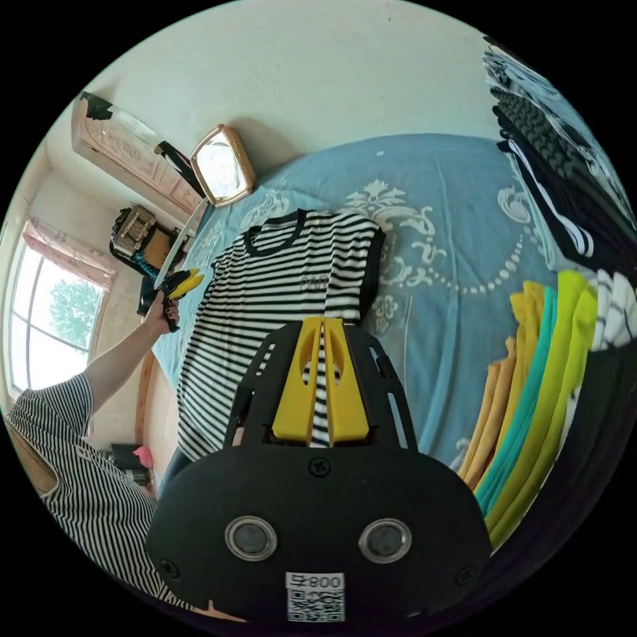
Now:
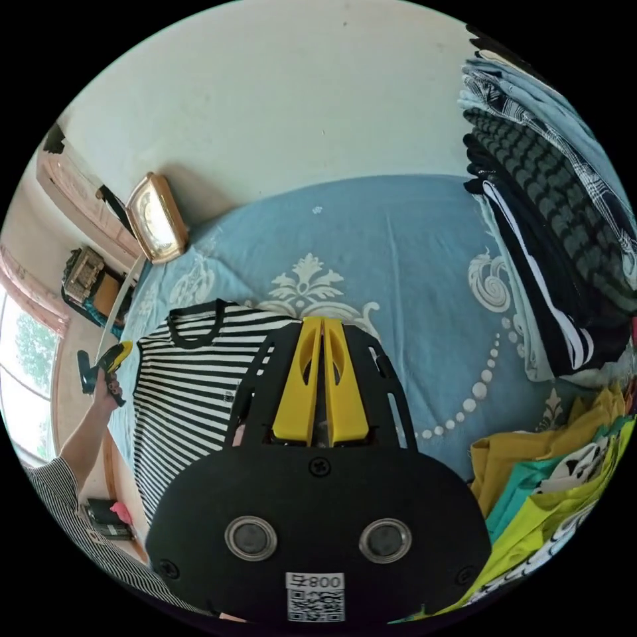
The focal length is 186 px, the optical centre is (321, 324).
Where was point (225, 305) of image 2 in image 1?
[306, 212]
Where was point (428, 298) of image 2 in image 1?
[468, 207]
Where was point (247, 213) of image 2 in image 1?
[315, 158]
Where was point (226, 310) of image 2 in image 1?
[307, 215]
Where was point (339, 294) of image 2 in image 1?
[402, 202]
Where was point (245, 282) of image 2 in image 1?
[321, 199]
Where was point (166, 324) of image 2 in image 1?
[242, 238]
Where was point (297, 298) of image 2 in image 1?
[369, 205]
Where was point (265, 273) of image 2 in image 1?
[339, 193]
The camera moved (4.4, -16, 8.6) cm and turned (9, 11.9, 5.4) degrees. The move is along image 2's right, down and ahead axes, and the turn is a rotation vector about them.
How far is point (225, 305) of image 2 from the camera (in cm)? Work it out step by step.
In image 1: (306, 212)
Lens distortion: too large to triangulate
Depth ≈ 33.8 cm
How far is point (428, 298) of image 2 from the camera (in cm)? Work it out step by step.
In image 1: (468, 207)
Lens distortion: too large to triangulate
Depth ≈ 23.9 cm
